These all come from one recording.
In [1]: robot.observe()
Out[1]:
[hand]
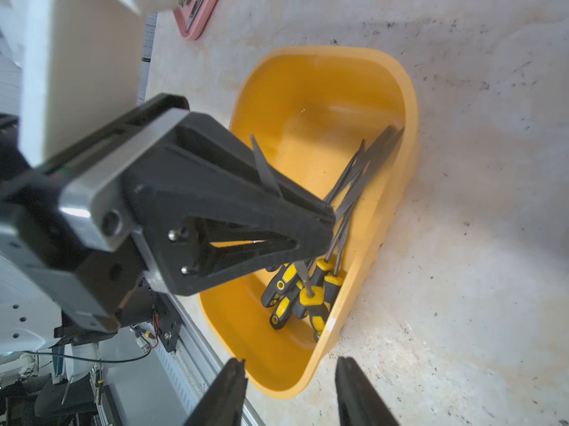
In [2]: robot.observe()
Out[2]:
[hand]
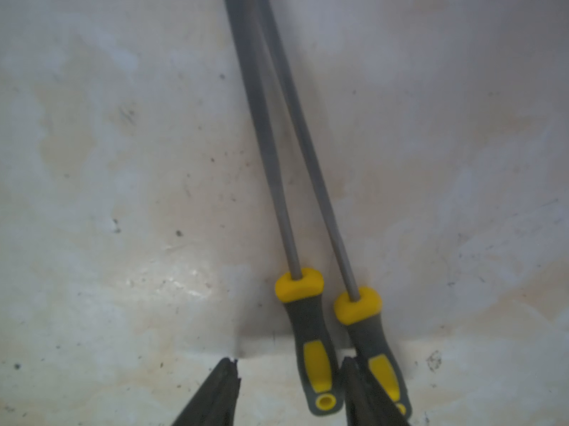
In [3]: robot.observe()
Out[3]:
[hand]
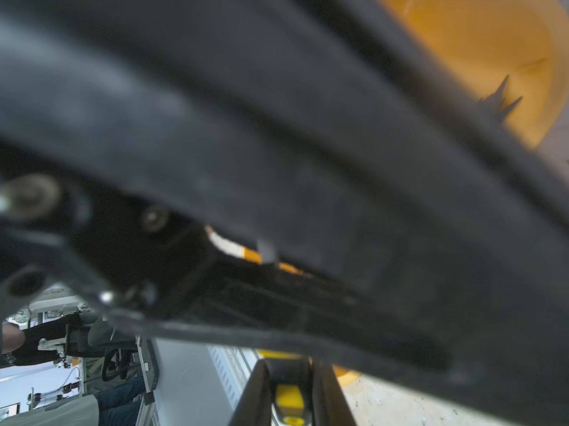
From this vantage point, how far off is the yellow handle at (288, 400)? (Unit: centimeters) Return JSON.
{"answer_cm": 7.7}
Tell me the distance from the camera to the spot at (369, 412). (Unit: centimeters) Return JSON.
{"answer_cm": 20.7}
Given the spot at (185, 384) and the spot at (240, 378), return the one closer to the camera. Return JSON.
{"answer": "spot at (240, 378)"}
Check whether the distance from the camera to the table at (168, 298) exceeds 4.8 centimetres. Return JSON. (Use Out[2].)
{"answer": true}
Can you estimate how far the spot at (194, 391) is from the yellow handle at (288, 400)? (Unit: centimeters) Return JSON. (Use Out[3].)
{"answer_cm": 54.8}
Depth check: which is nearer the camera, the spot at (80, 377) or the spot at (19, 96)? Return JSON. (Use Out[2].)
{"answer": "spot at (19, 96)"}
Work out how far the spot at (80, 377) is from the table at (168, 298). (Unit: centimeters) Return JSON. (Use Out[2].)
{"answer_cm": 5.6}
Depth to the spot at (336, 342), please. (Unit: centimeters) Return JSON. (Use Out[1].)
{"answer_cm": 21.8}
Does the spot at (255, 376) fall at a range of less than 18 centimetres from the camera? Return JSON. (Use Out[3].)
{"answer": true}
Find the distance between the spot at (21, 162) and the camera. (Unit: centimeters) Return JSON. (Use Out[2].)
{"answer_cm": 7.4}
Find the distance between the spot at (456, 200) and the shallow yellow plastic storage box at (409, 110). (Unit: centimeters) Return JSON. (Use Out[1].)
{"answer_cm": 7.8}
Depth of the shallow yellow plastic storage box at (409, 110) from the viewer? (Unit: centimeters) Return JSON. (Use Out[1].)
{"answer_cm": 12.5}
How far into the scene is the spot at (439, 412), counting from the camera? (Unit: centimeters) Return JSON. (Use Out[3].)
{"answer_cm": 16.6}
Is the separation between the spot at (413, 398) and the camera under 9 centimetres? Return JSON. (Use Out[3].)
{"answer": false}
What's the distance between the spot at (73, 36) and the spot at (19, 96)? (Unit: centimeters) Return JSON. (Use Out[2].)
{"answer_cm": 2.3}
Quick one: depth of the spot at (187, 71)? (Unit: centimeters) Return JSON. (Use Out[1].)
{"answer_cm": 43.0}
